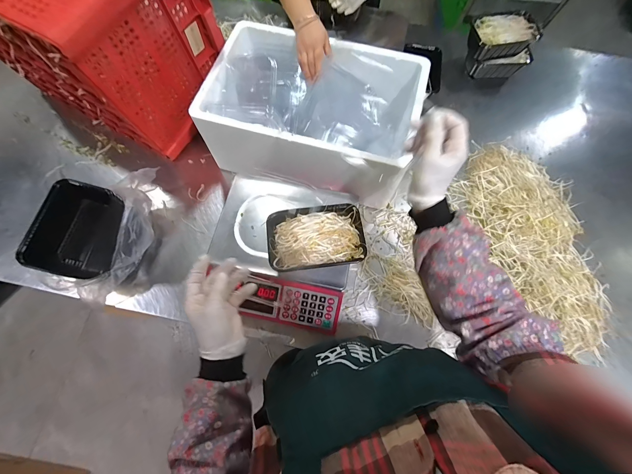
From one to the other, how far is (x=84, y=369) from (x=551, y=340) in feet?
5.906

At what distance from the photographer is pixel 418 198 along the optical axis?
0.382m

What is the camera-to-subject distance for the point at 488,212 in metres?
0.712

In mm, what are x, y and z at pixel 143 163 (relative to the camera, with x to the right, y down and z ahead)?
(-486, -208, 766)

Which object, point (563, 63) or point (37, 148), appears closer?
point (37, 148)

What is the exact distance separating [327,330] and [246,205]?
1.082 ft

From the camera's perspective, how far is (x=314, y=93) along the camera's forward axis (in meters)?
0.741

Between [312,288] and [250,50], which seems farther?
[250,50]

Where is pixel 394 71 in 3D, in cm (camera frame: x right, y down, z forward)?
(19.2, -40.4, 66.2)

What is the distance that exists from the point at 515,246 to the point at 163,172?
955 mm

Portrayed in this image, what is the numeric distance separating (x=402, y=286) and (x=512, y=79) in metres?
0.783

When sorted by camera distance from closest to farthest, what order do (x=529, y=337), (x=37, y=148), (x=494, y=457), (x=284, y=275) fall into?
(x=494, y=457)
(x=529, y=337)
(x=284, y=275)
(x=37, y=148)

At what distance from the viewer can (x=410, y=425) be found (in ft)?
0.841

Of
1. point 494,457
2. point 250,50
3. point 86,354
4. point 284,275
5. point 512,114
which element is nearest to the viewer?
point 494,457

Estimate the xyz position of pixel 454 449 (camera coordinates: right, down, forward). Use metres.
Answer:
(0.113, 0.174, 0.222)

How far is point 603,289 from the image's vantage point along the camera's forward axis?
0.655 m

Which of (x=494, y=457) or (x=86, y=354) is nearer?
(x=494, y=457)

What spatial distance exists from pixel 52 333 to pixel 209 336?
1.540 metres

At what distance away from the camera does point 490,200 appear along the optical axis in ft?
2.352

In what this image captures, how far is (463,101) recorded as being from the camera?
34.86 inches

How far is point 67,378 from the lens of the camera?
1.303 metres

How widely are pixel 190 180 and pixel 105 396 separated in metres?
1.218

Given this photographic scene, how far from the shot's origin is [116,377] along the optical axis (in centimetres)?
131.6
